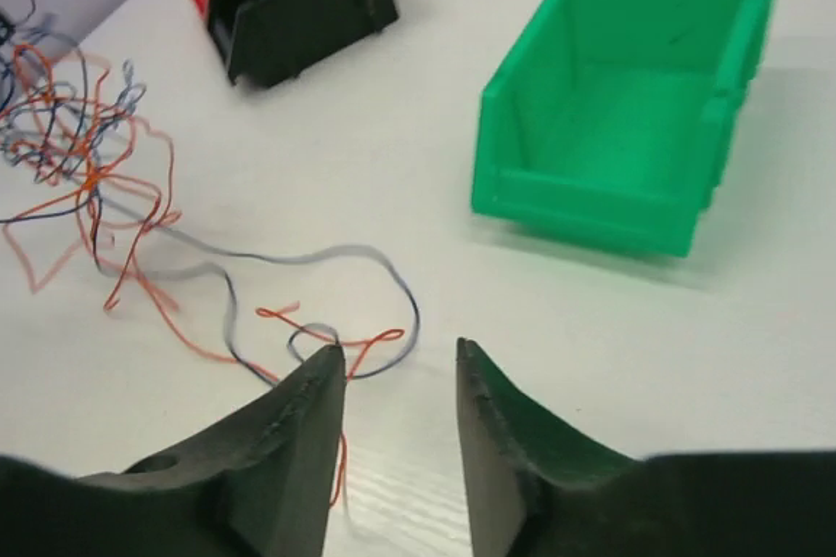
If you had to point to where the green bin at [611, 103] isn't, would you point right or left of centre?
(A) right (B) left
(B) left
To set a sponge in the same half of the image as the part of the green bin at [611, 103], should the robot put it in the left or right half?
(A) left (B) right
(B) right
